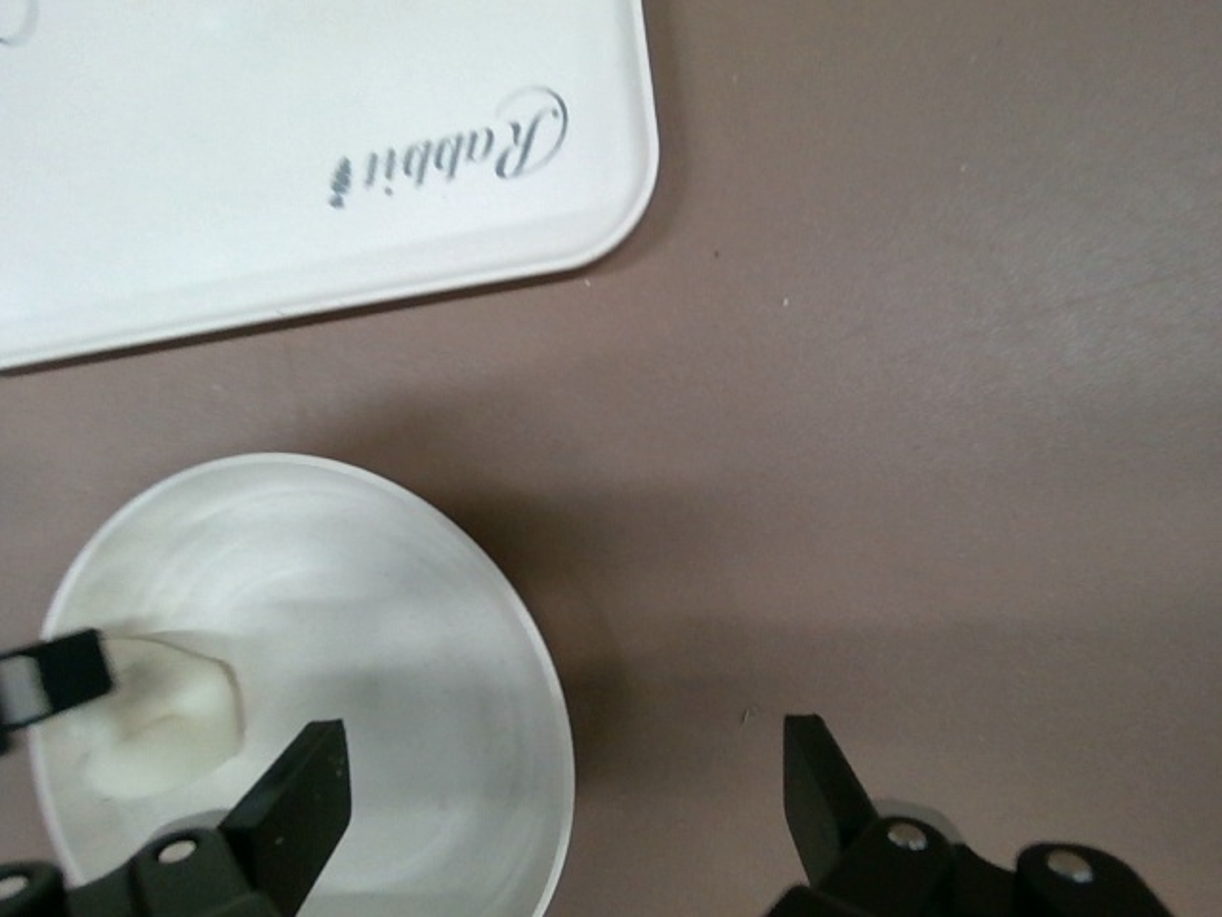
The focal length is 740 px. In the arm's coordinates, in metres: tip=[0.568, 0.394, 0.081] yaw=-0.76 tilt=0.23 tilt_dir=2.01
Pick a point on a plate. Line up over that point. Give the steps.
Plate: at (340, 600)
Where the gripper would land: (633, 633)
Error right in the picture ≈ -0.105 m
Error up in the picture ≈ 0.008 m
Picture right, in the arm's axes = (cos(yaw), sin(yaw)) = (cos(-0.76), sin(-0.76)) = (0.725, -0.689)
Picture up, in the arm's axes = (-sin(yaw), cos(yaw)) = (0.689, 0.725)
Move = error right × picture right + error up × picture up = -0.105 × (0.725, -0.689) + 0.008 × (0.689, 0.725) = (-0.071, 0.078) m
Goal = tip + move = (0.568, 0.394) + (-0.071, 0.078) = (0.497, 0.472) m
Length of the move = √((-0.071)² + 0.078²) = 0.105 m
Lined up already (within 0.02 m)? 0.105 ≥ 0.02, so no
